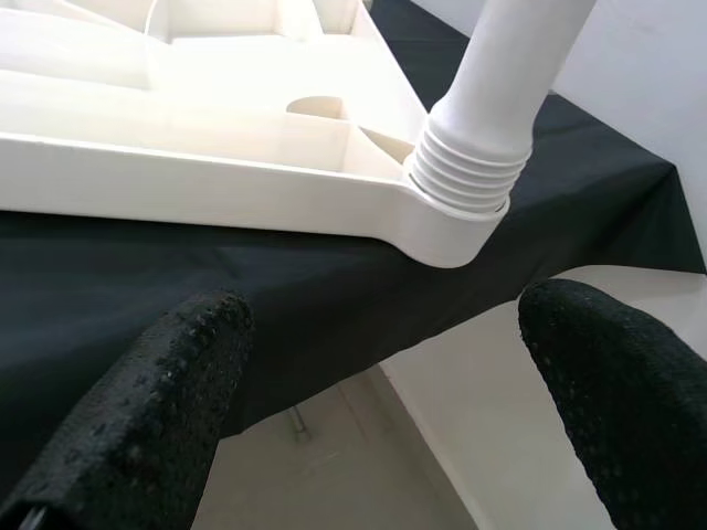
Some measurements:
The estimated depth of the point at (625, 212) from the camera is 0.39 meters.
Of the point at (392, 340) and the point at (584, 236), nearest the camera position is the point at (392, 340).
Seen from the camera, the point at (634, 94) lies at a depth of 0.41 meters.
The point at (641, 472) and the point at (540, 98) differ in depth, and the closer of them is the point at (641, 472).
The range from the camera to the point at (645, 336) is 0.07 meters.
